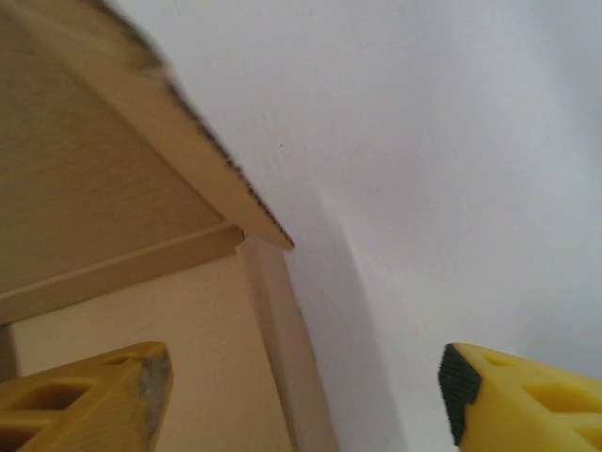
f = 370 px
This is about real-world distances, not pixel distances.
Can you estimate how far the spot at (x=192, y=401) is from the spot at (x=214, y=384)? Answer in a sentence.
It comes to 12 mm.
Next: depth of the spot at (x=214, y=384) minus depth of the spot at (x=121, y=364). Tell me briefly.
by 72 mm
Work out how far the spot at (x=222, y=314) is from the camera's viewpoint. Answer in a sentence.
Its depth is about 151 mm.
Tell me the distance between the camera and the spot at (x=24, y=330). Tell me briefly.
Roughly 165 mm from the viewpoint.
